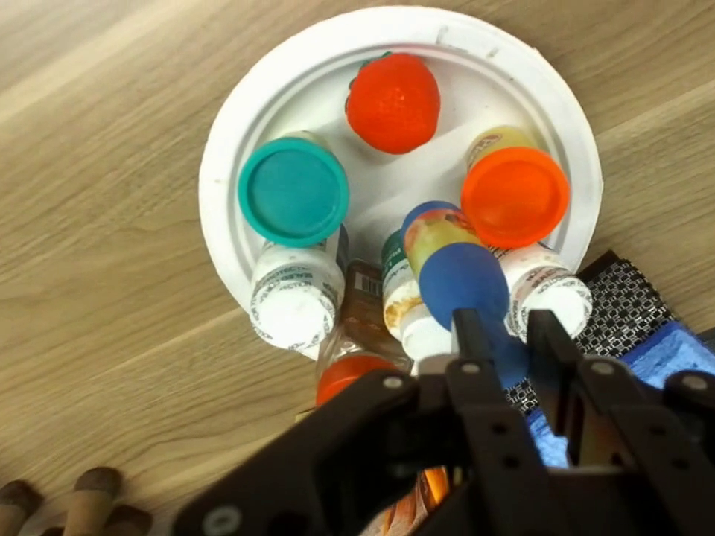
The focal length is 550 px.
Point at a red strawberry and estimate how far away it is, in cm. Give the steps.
Position in the image: (394, 104)
Edges: (370, 62), (418, 147)
Apparent size = sqrt((418 - 370)^2 + (147 - 62)^2) = 98 px
True size ≈ 4.4 cm
Distance from the camera = focal length * true size / apparent size = 550 * 4.4 / 98 = 24.7 cm
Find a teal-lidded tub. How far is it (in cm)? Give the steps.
Position in the image: (292, 190)
Edges: (249, 157), (336, 227)
Apparent size = sqrt((336 - 249)^2 + (227 - 157)^2) = 112 px
True size ≈ 5.0 cm
Distance from the camera = focal length * true size / apparent size = 550 * 5.0 / 112 = 24.6 cm
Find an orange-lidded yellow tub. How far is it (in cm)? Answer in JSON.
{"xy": [515, 196], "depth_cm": 26.2}
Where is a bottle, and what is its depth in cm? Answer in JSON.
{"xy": [459, 276], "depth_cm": 19.3}
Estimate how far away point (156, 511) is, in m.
0.445
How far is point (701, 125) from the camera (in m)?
0.305
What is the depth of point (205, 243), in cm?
32.4
